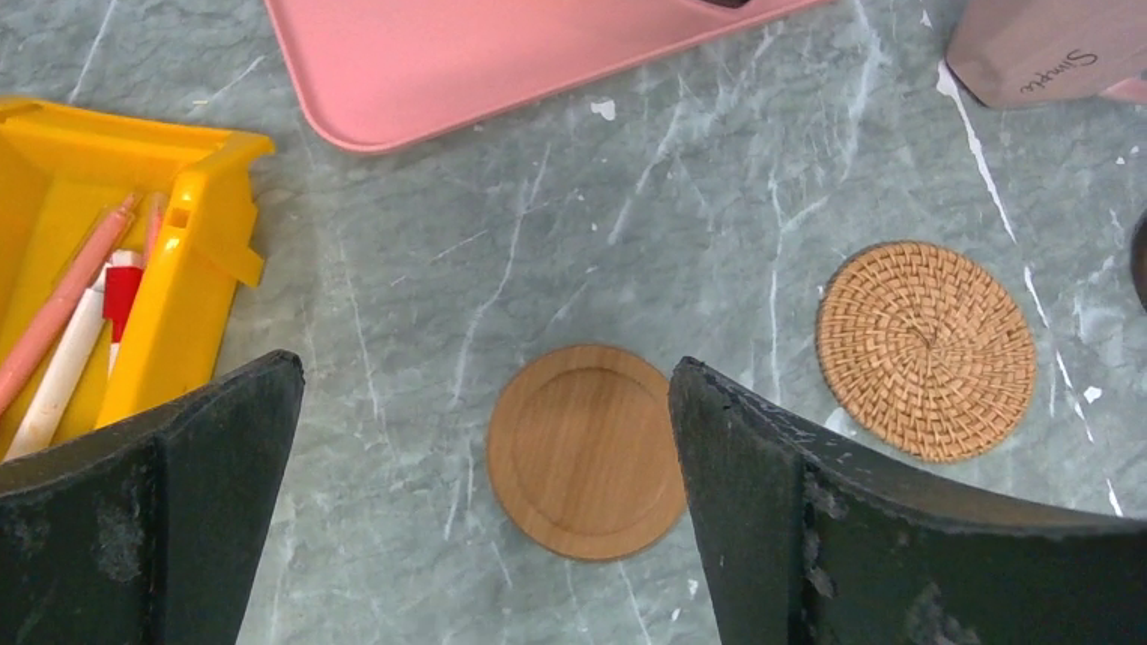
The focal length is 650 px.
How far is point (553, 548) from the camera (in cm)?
26.7
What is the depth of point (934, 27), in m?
0.337
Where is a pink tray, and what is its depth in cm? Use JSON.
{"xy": [423, 44], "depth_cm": 32.6}
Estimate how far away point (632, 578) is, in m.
0.271
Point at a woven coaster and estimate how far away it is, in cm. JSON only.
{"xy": [923, 337], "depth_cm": 29.2}
